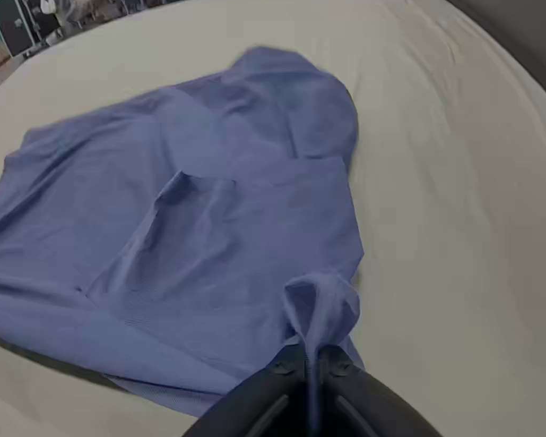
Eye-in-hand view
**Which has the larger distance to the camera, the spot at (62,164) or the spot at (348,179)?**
spot at (62,164)

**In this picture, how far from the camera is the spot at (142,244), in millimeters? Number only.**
266

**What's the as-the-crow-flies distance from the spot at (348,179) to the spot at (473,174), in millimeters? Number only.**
143

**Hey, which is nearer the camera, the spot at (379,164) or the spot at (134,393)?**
spot at (134,393)

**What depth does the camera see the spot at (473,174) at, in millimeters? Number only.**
280

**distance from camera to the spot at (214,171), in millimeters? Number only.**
313

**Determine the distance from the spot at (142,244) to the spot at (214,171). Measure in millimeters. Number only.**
105

